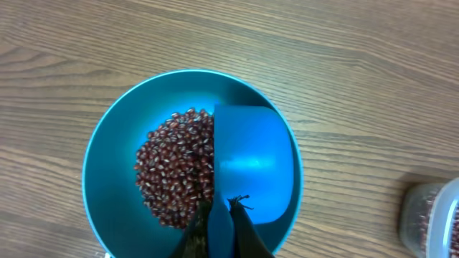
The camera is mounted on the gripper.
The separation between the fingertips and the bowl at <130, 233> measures 6 inches.
